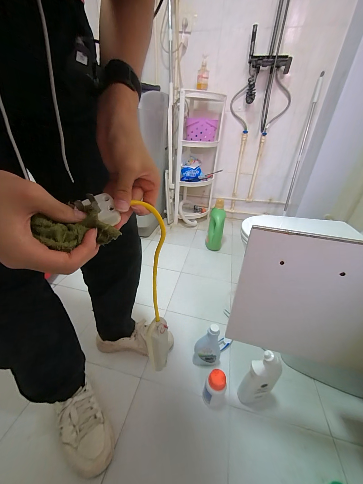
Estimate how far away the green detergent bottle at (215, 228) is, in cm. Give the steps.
Endpoints: (220, 198), (212, 251)
Physical size ≈ 37.1 cm
Apparent size = √((220 - 212)² + (251 - 198)²) = 54 px
Focal length ≈ 200 px
Distance = focal length × physical size / apparent size = 200 × 37.1 / 54 = 137.4 cm
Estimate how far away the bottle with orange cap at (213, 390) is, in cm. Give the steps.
Endpoints: (219, 368), (211, 406)
Physical size ≈ 12.2 cm
Apparent size = √((219 - 211)² + (406 - 368)²) = 39 px
Distance = focal length × physical size / apparent size = 200 × 12.2 / 39 = 62.6 cm
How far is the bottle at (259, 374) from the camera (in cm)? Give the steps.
Endpoints: (273, 353), (246, 405)
Physical size ≈ 17.7 cm
Apparent size = √((273 - 246)² + (405 - 353)²) = 59 px
Distance = focal length × physical size / apparent size = 200 × 17.7 / 59 = 60.0 cm
